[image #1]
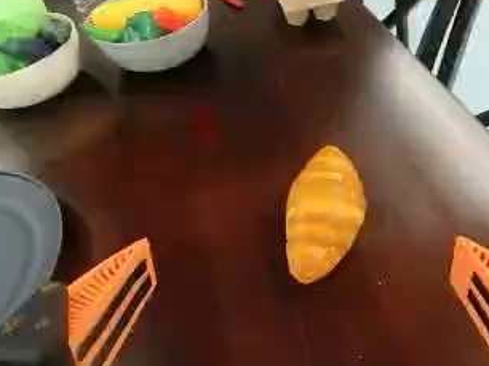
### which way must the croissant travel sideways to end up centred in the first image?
left

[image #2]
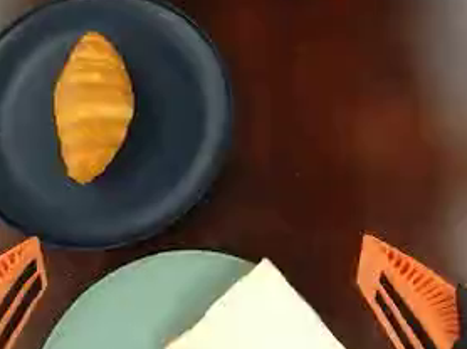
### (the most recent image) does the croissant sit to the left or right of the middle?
left

